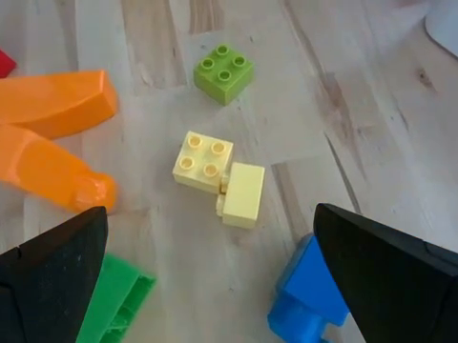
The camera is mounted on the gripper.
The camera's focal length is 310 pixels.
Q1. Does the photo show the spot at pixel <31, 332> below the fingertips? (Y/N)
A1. Y.

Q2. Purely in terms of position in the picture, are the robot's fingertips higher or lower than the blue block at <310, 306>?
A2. Higher.

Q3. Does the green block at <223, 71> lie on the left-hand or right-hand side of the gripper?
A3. Right.

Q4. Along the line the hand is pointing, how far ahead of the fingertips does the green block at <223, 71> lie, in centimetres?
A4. 13 centimetres.

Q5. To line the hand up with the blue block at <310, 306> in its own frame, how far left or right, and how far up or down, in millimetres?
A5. Right 49 millimetres / down 61 millimetres.

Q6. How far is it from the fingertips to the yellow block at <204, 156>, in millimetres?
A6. 94 millimetres.

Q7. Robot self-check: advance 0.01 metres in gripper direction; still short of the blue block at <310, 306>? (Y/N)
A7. Y.

